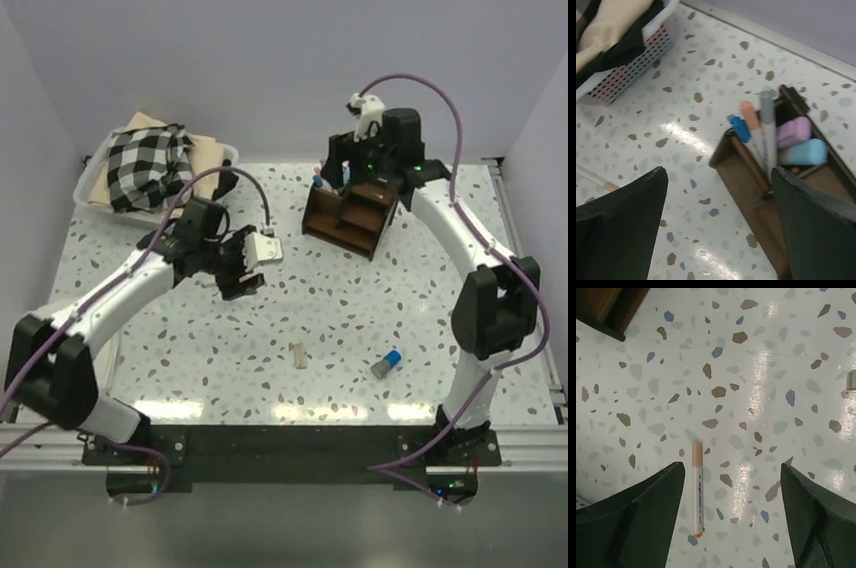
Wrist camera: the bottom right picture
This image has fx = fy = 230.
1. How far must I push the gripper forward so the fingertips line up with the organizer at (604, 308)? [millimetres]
197 mm
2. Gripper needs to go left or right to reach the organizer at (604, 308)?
left
